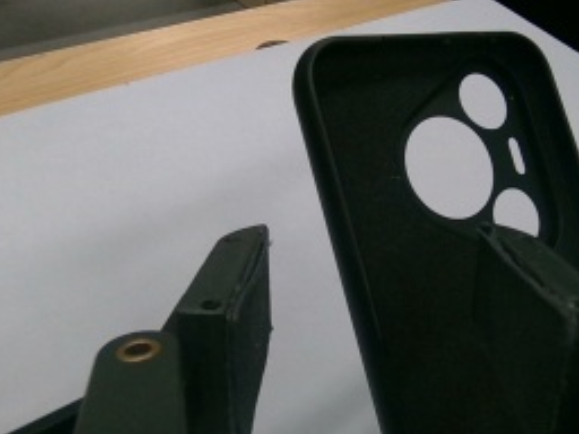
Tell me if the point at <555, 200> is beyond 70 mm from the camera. yes
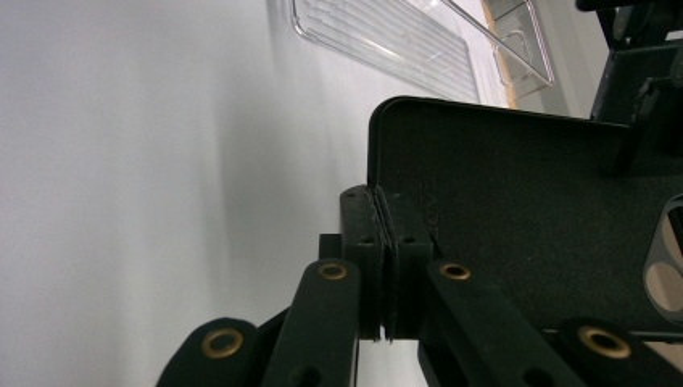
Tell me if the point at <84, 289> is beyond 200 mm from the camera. no
